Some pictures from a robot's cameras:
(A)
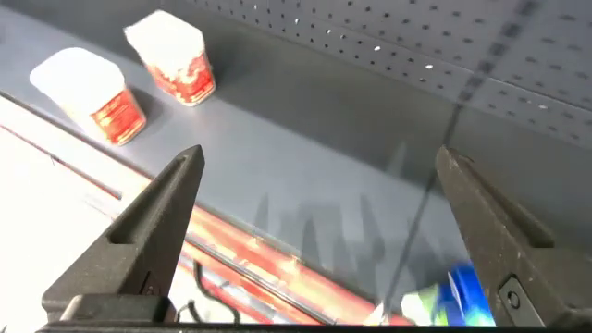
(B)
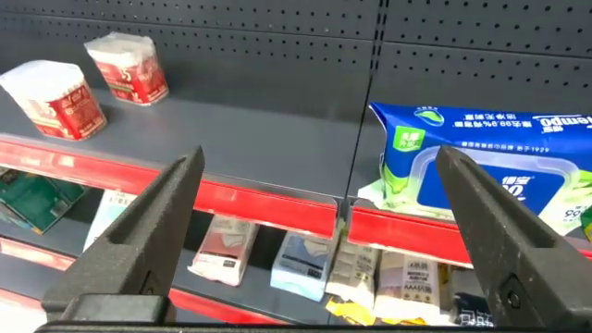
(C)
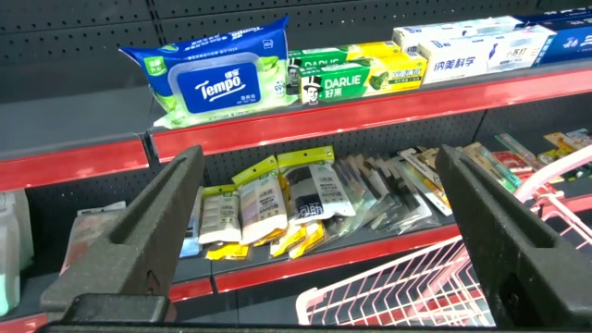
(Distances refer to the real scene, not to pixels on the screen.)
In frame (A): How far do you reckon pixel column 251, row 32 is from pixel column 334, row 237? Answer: 34.9 centimeters
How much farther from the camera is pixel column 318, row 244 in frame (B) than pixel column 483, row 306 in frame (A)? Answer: 49.6 centimeters
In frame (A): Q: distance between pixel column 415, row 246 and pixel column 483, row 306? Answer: 12.1 centimeters
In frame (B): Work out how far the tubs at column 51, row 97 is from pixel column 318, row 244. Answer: 53.6 centimeters
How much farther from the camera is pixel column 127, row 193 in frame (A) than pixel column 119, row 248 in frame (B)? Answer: 27.4 centimeters
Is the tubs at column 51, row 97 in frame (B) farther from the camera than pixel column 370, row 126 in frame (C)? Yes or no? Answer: no
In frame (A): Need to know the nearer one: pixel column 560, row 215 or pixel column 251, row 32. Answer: pixel column 560, row 215
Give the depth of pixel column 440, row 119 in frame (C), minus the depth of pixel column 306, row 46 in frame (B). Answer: 38.1 centimeters
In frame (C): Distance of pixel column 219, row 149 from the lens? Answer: 41.1 centimeters
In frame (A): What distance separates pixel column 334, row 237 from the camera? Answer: 31.2 centimeters
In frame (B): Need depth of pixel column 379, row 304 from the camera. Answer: 60.0 centimeters
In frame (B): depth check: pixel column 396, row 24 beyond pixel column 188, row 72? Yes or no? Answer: no
